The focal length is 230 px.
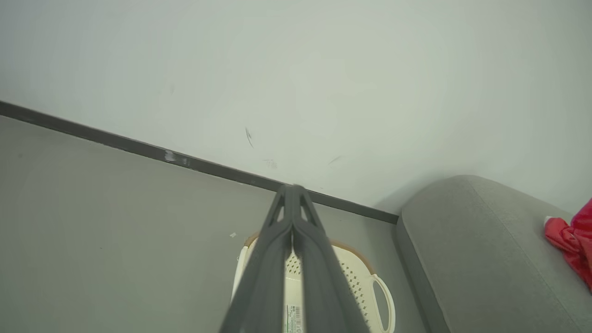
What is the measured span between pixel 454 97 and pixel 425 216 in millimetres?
324

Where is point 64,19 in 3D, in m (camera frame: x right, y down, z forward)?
(-0.455, -0.281, 0.408)

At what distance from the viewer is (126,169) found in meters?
0.547

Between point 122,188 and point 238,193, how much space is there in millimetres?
271

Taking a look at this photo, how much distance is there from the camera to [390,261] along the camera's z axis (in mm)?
686

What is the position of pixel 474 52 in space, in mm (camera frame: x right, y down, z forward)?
(370, -224, 448)

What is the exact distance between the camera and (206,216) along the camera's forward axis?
54.7 centimetres

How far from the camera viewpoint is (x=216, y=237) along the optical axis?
1.704 ft

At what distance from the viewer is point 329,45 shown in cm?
44.6

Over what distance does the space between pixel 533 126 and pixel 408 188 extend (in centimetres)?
35.7

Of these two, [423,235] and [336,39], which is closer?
[336,39]

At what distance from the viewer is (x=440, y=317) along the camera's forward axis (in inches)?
20.06

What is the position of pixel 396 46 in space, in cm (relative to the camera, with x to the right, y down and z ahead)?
(20.2, -23.1, 44.5)

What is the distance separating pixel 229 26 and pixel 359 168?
48.8cm

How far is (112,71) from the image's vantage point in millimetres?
482

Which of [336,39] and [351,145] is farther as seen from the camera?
[351,145]

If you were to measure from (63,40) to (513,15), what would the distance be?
89.7 cm

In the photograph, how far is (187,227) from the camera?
50.8 centimetres

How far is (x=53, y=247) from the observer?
0.379 meters

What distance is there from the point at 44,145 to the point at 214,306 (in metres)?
0.545
